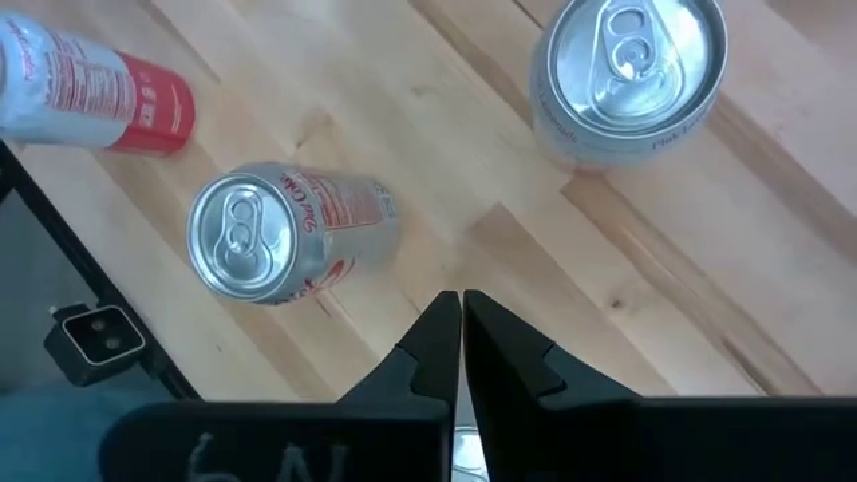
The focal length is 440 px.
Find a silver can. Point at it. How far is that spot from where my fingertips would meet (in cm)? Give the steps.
Where the fingertips would meet: pixel (468, 313), depth ≈ 10.9 cm
Silver can: pixel (292, 225), depth ≈ 17.6 cm
Forward = object depth - fingertip depth = 17.6 - 10.9 = 6.7 cm
Right of the fingertips ≈ -6.5 cm
Down from the fingertips ≈ -2.4 cm
Straight-line distance = √(forward² + right² + down²) = √(6.7² + (-6.5)² + (-2.4)²) = 9.6 cm
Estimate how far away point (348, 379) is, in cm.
30.7
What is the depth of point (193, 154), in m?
0.326
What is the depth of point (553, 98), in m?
0.149
